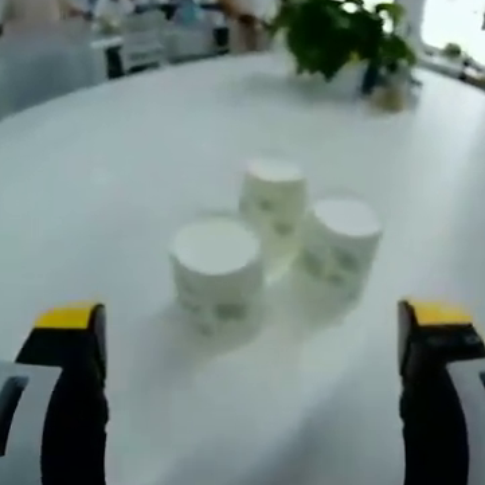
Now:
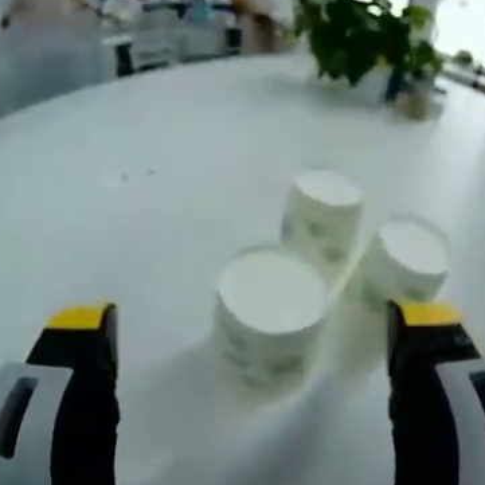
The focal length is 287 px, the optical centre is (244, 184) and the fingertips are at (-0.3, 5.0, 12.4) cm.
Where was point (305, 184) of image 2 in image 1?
[256, 167]
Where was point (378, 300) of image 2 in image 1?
[319, 268]
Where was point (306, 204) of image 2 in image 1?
[257, 184]
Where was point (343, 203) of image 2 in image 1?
[285, 180]
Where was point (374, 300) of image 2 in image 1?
[316, 269]
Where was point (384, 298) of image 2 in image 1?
[327, 271]
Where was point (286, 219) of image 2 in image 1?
[243, 198]
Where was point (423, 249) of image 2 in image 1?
[355, 216]
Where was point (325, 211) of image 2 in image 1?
[271, 188]
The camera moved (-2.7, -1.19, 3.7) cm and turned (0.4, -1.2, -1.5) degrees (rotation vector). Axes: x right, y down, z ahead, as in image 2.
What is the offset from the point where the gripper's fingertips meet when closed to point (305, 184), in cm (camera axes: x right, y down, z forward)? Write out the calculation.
Same point in image 1: (256, 167)
Lens distortion: small
Corrected for the turn = (256, 167) rotated by (-0.4, 1.2, 1.5) degrees = (262, 169)
Disparity in x = 262 - 305 = -43 px
Pixels from centre = 262 - 244 = 18 px
Depth = (focal length × move right - pixels from centre × move ahead) / disparity = (287 × (-2.7) - 18 × 3.7) / (-43) = (-774.9 - 66.6) / (-43) = -841.5 / (-43) = 19.6 cm
Right of the camera = (x - centre x) × depth / focal length = (305 - 244) × 19.6 / 287 = 4.2 cm
Down from the camera = (y - centre y) × depth / focal length = (184 - 184) × 19.6 / 287 = 0.0 cm
From the fingertips = (right, down, depth) - fingertips = (4.2, 0.0, 19.6) - (-0.3, 5.0, 12.4) = (4.5, -5.0, 7.2) cm
Between the fingers? no
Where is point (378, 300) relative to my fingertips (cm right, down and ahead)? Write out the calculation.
Same point in image 1: (319, 268)
Lens distortion: too large to triangulate
Estimated depth ≈ 14.7 cm
Right of the camera ≈ 7.9 cm
Down from the camera ≈ 6.9 cm
From the fingertips = (right, down, depth) - fingertips = (7.9, 6.9, 14.7) - (-0.3, 5.0, 12.4) = (8.2, 1.9, 2.3) cm
Between the fingers? no
